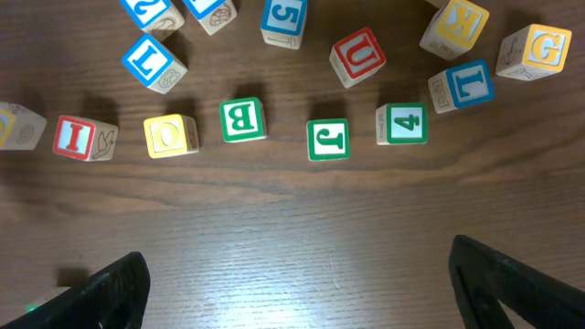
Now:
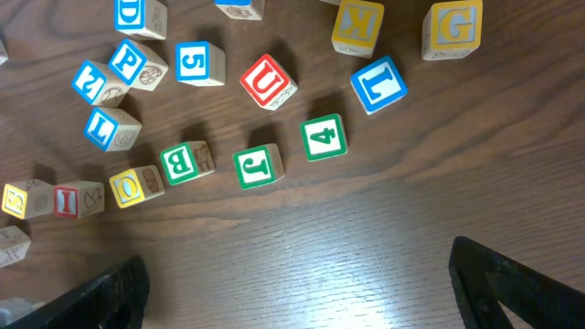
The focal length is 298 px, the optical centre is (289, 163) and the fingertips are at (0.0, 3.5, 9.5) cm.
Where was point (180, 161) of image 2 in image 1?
[244, 117]
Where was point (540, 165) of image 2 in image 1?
[570, 187]
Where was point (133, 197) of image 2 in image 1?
[172, 148]
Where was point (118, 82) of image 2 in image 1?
[176, 14]
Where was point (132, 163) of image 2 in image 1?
[166, 109]
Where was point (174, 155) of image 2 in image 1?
[237, 109]
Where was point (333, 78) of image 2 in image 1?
[411, 71]
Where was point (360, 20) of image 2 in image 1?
[465, 20]
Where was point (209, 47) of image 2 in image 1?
[306, 4]
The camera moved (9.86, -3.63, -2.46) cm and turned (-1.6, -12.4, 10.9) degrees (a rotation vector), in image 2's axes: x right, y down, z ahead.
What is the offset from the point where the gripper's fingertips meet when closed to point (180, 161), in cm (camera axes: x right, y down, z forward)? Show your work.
Same point in image 1: (244, 117)
Lens distortion: small
Corrected for the turn = (244, 117) rotated by (1.6, 12.4, -10.9) degrees = (300, 112)
Parallax in x = 300 - 180 = 120 px
Pixels from centre = 300 - 289 = 11 px
Depth = (focal length * move right - pixels from centre * move ahead) / parallax = (298 * 9.86 - 11 * (-2.46)) / 120 = (2938.28 - (-27.06)) / 120 = 2965.34 / 120 = 24.7 cm
Right of the camera = (x - centre x) * depth / focal length = (180 - 289) * 24.7 / 298 = -9.0 cm
Down from the camera = (y - centre y) * depth / focal length = (161 - 163) * 24.7 / 298 = -0.2 cm
From the fingertips = (right, down, depth) - fingertips = (-9.0, -0.2, 24.7) - (0.0, 3.5, 9.5) = (-9.0, -3.7, 15.2) cm
Between the fingers? no
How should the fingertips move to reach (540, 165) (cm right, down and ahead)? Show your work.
Same point in image 1: (570, 187)
Lens distortion: small
Corrected for the turn = (570, 187) rotated by (1.6, 12.4, -10.9) degrees = (725, 108)
Parallax in x = 725 - 540 = 185 px
Pixels from centre = 725 - 289 = 436 px
Depth = (focal length * move right - pixels from centre * move ahead) / parallax = (298 * 9.86 - 436 * (-2.46)) / 185 = (2938.28 - (-1072.56)) / 185 = 4010.84 / 185 = 21.7 cm
Right of the camera: about 18.6 cm
Down from the camera: about 0.2 cm
From the fingertips = (right, down, depth) - fingertips = (18.6, 0.2, 21.7) - (0.0, 3.5, 9.5) = (18.6, -3.3, 12.2) cm
Between the fingers? no
